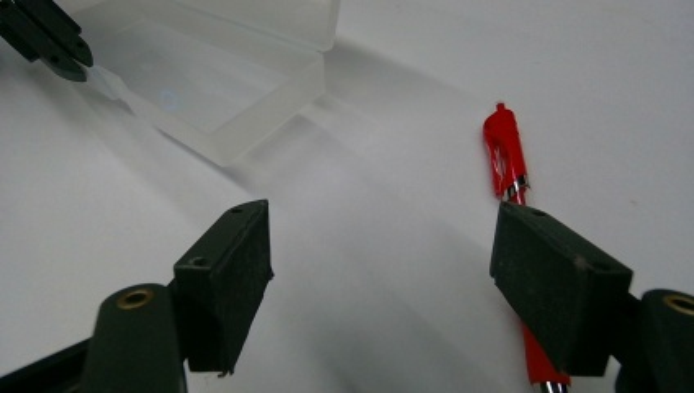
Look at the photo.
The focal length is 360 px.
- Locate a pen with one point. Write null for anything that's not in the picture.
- 513,176
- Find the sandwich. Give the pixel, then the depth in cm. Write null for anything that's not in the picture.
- null
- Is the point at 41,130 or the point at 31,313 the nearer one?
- The point at 31,313.
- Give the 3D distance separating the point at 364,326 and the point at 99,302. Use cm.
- 10cm.
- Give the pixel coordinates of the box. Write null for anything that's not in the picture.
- 238,74
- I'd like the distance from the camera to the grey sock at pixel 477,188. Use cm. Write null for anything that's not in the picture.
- null
